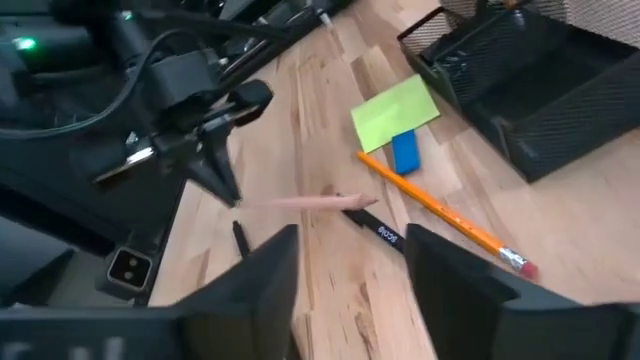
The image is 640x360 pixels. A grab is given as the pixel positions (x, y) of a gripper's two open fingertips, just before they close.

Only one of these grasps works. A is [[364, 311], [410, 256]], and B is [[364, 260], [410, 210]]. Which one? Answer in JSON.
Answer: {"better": "B", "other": "misses"}

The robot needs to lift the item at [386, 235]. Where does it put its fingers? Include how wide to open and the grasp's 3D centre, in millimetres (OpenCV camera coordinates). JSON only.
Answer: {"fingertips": [[354, 249], [396, 204]], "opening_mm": 47, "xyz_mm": [39, 35, 248]}

